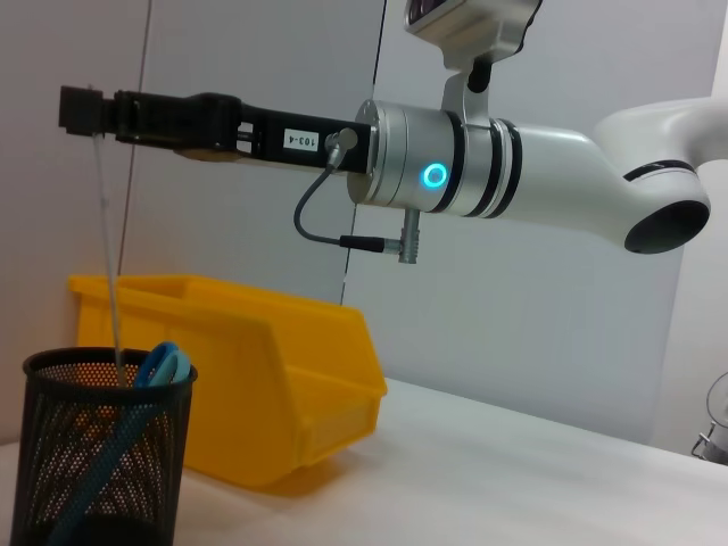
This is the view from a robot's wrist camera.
Question: How far into the scene is point (352, 360), counting from the camera?
Options: 557 millimetres | 968 millimetres | 321 millimetres | 1680 millimetres
Answer: 557 millimetres

Question: Point (173, 273) vs point (330, 511): is the first one farther from the camera?
Options: No | Yes
Answer: Yes

Question: How far away does point (382, 76) sit from the point where this was shot?
Options: 354 millimetres | 877 millimetres | 557 millimetres | 225 millimetres
Answer: 877 millimetres

